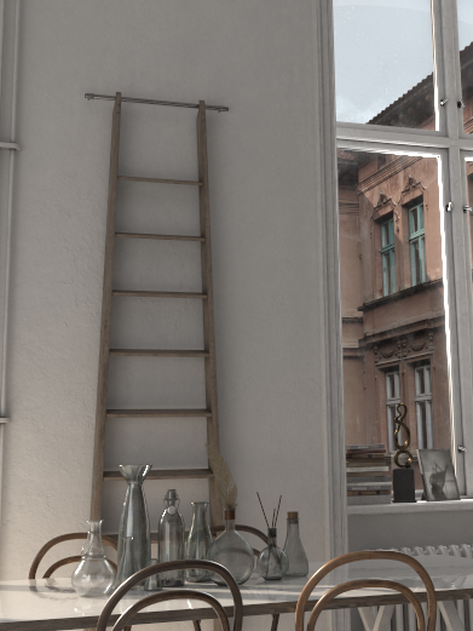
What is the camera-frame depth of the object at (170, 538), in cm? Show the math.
Edge pixels: (170, 488), (170, 587)
True span across the line of sight ≈ 31.9 cm
Span in pixels = 587 - 488 = 99 px
Focal length ≈ 1070 px
Depth = focal length × true span / span in pixels = 1070 × 31.9 / 99 = 344.8 cm
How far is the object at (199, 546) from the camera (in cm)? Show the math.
Edge pixels: (202, 501), (196, 582)
True span across the line of sight ≈ 27.1 cm
Span in pixels = √((202 - 196)² + (582 - 501)²) = 81 px
Depth = focal length × true span / span in pixels = 1070 × 27.1 / 81 = 358.0 cm
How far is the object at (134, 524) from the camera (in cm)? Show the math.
Edge pixels: (132, 464), (130, 577)
True span across the line of sight ≈ 37.3 cm
Span in pixels = √((132 - 130)² + (577 - 464)²) = 113 px
Depth = focal length × true span / span in pixels = 1070 × 37.3 / 113 = 353.2 cm
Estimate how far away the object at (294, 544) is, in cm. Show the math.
Edge pixels: (292, 510), (297, 577)
True span across the line of sight ≈ 22.8 cm
Span in pixels = √((297 - 292)² + (577 - 510)²) = 67 px
Depth = focal length × true span / span in pixels = 1070 × 22.8 / 67 = 364.1 cm
